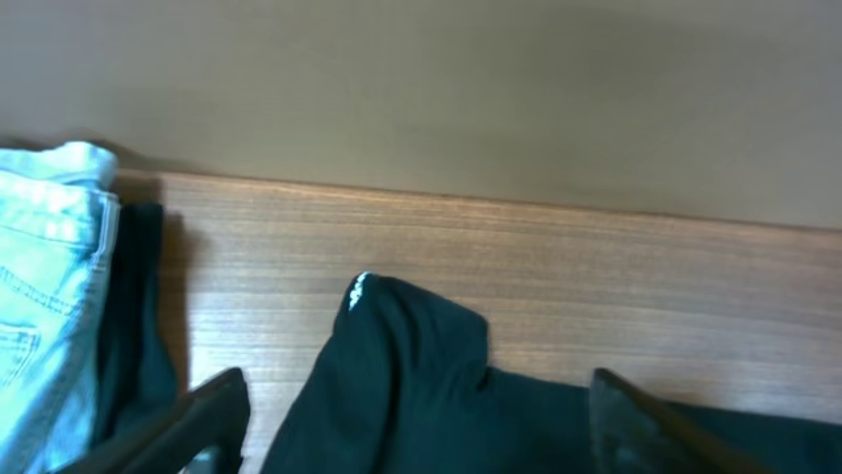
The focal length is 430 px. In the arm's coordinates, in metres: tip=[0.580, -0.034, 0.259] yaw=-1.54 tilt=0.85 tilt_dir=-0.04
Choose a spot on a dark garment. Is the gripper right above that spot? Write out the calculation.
Dark garment: at (404, 408)
Spot straight below the gripper: (390, 405)
Error right in the picture ≈ 0.011 m
Error up in the picture ≈ -0.002 m
Picture right, in the arm's axes = (cos(yaw), sin(yaw)) = (cos(-1.54), sin(-1.54)) = (0.031, -1.000)
Picture up, in the arm's axes = (-sin(yaw), cos(yaw)) = (1.000, 0.031)
Move = error right × picture right + error up × picture up = 0.011 × (0.031, -1.000) + (-0.002) × (1.000, 0.031) = (-0.002, -0.011) m
Target = tip + move = (0.580, -0.034) + (-0.002, -0.011) = (0.578, -0.045) m
Length of the move = √((-0.002)² + (-0.011)²) = 0.011 m
Lined up (within 0.02 m)? 0.011 < 0.02, so yes
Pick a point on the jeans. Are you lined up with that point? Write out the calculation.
Jeans: at (59, 211)
Spot straight below the gripper: (390, 405)
Error right in the picture ≈ -0.227 m
Error up in the picture ≈ 0.115 m
Picture right, in the arm's axes = (cos(yaw), sin(yaw)) = (cos(-1.54), sin(-1.54)) = (0.031, -1.000)
Picture up, in the arm's axes = (-sin(yaw), cos(yaw)) = (1.000, 0.031)
Move = error right × picture right + error up × picture up = -0.227 × (0.031, -1.000) + 0.115 × (1.000, 0.031) = (0.108, 0.231) m
Target = tip + move = (0.580, -0.034) + (0.108, 0.231) = (0.688, 0.197) m
Length of the move = √(0.108² + 0.231²) = 0.255 m
Lined up (within 0.02 m)? 0.255 ≥ 0.02, so no
